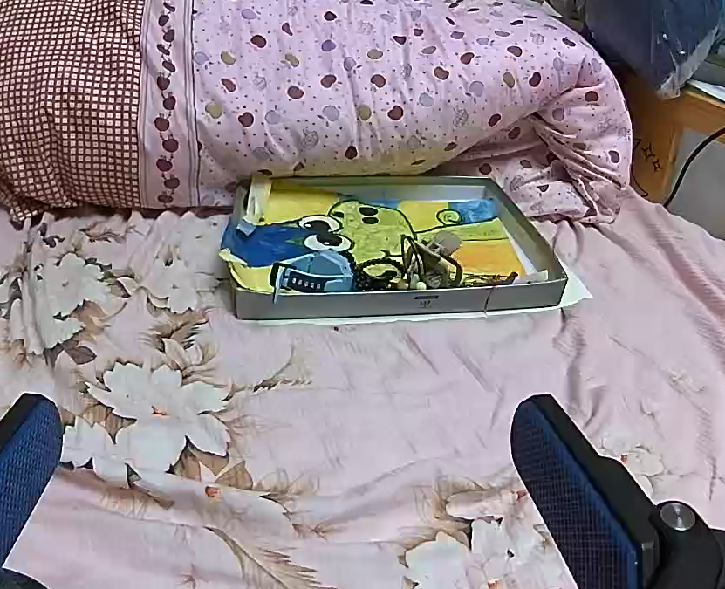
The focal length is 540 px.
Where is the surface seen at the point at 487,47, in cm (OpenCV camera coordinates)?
(17.0, -31.1, 62.7)

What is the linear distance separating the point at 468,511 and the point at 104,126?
54.0 centimetres

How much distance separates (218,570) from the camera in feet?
0.848

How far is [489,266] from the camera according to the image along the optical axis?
604mm

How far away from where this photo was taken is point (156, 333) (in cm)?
45.0

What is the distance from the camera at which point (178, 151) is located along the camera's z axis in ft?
1.885

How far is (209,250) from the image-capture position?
0.581m

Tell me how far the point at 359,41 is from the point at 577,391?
0.489 m

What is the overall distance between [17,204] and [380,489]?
1.825 feet

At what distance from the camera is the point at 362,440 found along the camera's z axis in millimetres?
378

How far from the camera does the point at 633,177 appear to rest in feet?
2.670

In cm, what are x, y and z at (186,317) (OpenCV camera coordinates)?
(-16.3, 2.3, 47.9)

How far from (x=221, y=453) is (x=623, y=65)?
2.635 feet

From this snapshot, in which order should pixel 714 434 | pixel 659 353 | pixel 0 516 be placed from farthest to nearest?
pixel 659 353 > pixel 714 434 > pixel 0 516

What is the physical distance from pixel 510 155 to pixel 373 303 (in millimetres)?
384

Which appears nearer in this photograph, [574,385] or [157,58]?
[574,385]

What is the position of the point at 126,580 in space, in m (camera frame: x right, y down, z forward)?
(-0.123, 0.164, 0.247)

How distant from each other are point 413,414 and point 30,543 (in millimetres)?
286

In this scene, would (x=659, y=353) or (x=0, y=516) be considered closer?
(x=0, y=516)

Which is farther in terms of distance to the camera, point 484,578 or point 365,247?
point 365,247

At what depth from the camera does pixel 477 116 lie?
638mm

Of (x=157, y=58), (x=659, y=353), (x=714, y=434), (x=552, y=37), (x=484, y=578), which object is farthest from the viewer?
(x=552, y=37)

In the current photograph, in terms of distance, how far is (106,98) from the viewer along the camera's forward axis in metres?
0.537
